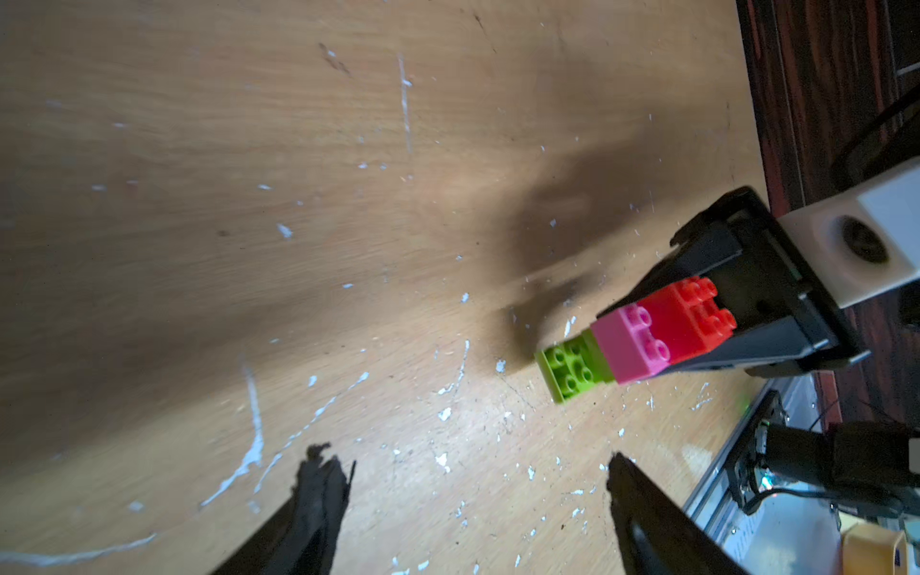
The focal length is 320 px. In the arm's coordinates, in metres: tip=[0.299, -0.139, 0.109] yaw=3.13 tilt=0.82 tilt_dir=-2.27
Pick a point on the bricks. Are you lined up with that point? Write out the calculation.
Bricks: at (632, 344)
Spot straight below the gripper: (369, 410)
Error right in the picture ≈ 0.108 m
Error up in the picture ≈ 0.034 m
Picture right, in the arm's axes = (cos(yaw), sin(yaw)) = (cos(3.13), sin(3.13)) = (-1.000, 0.012)
Picture up, in the arm's axes = (-sin(yaw), cos(yaw)) = (-0.012, -1.000)
Move = error right * picture right + error up * picture up = 0.108 * (-1.000, 0.012) + 0.034 * (-0.012, -1.000) = (-0.108, -0.033) m
New position = tip + move = (0.299, -0.139) + (-0.108, -0.033) = (0.191, -0.172) m
Length of the move = sqrt((-0.108)^2 + (-0.033)^2) = 0.113 m
Lined up (within 0.02 m)? 0.113 >= 0.02, so no
